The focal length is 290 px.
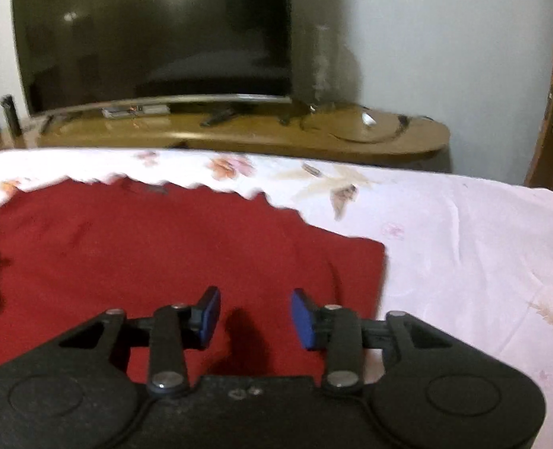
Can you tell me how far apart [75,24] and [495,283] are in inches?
51.22

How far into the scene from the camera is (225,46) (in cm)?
71.9

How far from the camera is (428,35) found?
77.3 centimetres

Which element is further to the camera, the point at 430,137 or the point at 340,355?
the point at 430,137

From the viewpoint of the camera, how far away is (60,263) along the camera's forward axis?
0.221 meters

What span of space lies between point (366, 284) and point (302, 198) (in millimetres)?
141

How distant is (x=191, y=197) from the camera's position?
0.302 meters

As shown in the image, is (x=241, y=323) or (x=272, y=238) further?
(x=272, y=238)

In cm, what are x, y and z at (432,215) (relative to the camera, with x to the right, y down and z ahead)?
(17.7, -1.0, 30.3)

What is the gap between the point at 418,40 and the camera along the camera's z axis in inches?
31.32

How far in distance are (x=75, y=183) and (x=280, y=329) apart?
0.334 metres

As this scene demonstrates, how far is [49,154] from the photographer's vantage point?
0.447 m

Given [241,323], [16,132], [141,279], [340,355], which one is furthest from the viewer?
[16,132]

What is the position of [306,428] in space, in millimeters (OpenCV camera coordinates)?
(6, 37, 44)

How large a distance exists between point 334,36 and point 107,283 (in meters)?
0.901

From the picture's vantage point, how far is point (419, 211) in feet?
1.016

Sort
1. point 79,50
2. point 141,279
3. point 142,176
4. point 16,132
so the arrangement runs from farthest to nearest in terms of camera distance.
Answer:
point 16,132, point 79,50, point 142,176, point 141,279

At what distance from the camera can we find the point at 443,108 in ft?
2.990

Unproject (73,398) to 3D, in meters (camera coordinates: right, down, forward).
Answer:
(-0.040, 0.035, 0.041)

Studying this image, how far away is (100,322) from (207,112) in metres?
0.886

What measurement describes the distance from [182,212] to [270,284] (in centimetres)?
12.5

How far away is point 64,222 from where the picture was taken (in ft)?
0.873

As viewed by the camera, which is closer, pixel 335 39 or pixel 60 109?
pixel 335 39
